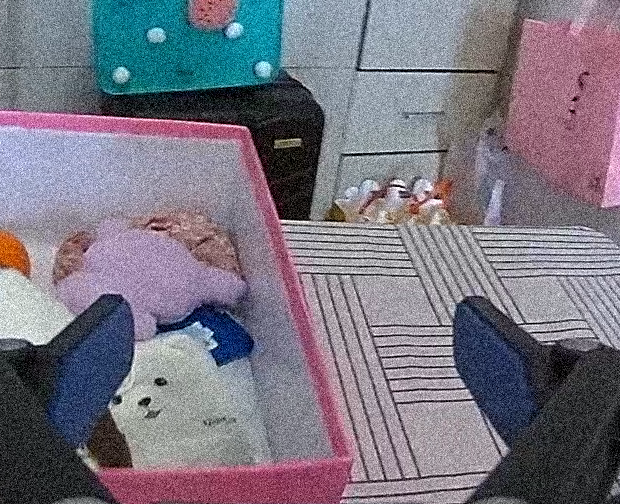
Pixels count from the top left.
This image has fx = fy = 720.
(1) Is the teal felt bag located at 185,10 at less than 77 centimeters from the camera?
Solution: no
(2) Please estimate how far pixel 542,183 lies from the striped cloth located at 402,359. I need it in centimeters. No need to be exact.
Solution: Estimated: 96 centimeters.
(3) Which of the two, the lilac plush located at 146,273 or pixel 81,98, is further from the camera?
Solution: Pixel 81,98 is the more distant one.
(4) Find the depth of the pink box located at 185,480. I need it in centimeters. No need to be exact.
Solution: Close to 24 centimeters.
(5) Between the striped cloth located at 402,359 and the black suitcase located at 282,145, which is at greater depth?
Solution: It's the black suitcase.
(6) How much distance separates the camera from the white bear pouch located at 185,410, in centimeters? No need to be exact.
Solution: Depth: 37 centimeters.
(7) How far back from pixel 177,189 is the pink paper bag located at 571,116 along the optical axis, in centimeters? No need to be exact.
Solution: 66 centimeters more distance.
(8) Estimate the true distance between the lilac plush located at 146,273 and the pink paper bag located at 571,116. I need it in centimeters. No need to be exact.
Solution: Roughly 94 centimeters.
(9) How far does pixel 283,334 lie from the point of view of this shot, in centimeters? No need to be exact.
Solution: Maybe 36 centimeters.
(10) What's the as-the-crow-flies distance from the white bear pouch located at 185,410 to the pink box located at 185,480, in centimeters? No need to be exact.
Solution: Around 13 centimeters.
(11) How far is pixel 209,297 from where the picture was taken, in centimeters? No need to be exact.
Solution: Looks like 44 centimeters.
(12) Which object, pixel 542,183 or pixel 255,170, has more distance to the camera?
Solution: Pixel 542,183 sits farther back.
